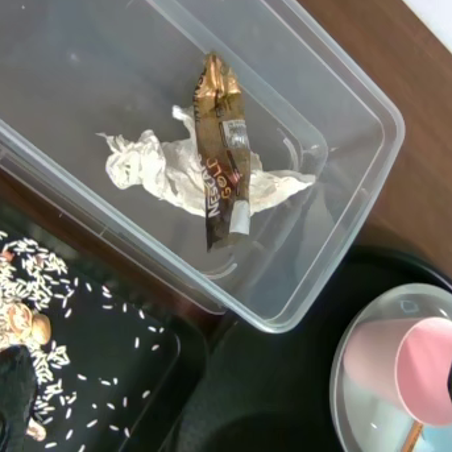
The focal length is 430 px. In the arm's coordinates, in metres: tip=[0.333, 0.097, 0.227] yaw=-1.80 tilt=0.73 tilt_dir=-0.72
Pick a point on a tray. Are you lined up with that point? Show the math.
Tray: at (137, 352)
Going straight down, the gripper lands at: (118, 313)
Gap right in the image ≈ 0.016 m
Gap up in the image ≈ -0.028 m
Image right, in the arm's axes = (cos(yaw), sin(yaw)) = (cos(-1.80), sin(-1.80)) = (-0.227, -0.974)
Image up, in the arm's axes = (-sin(yaw), cos(yaw)) = (0.974, -0.227)
Move = gap right × image right + gap up × image up = 0.016 × (-0.227, -0.974) + (-0.028) × (0.974, -0.227) = (-0.031, -0.009) m
Target = tip + move = (0.333, 0.097) + (-0.031, -0.009) = (0.302, 0.088) m
Length of the move = √((-0.031)² + (-0.009)²) = 0.032 m
Lined up (within 0.02 m)? 0.032 ≥ 0.02, so no
